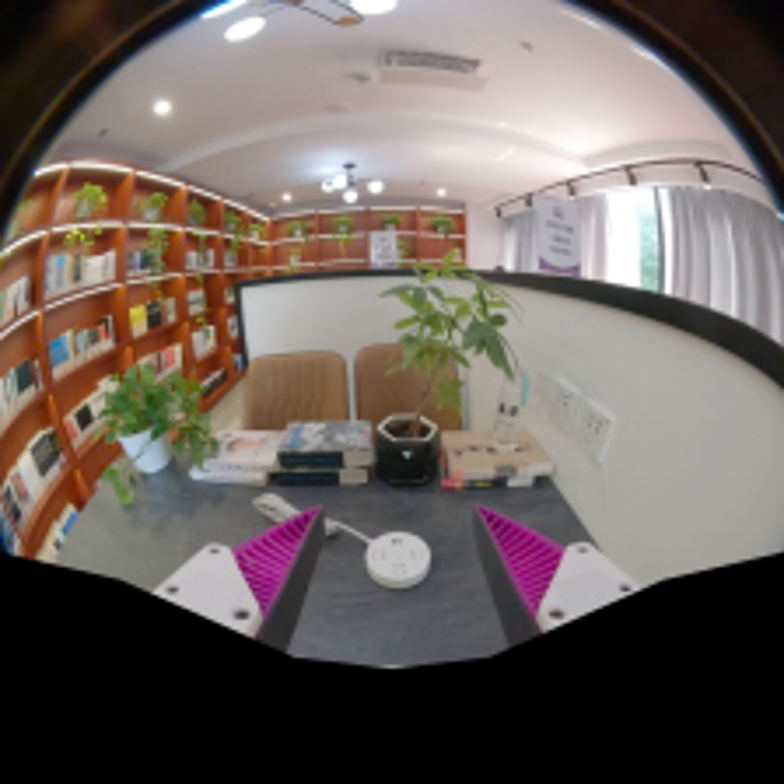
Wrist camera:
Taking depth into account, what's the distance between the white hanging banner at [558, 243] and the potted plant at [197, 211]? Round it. About 126 in
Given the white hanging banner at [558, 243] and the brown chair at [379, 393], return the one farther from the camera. The brown chair
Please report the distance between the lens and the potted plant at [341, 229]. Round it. About 172 in
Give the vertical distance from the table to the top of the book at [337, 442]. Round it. About 3 in
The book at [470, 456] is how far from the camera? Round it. About 26 in
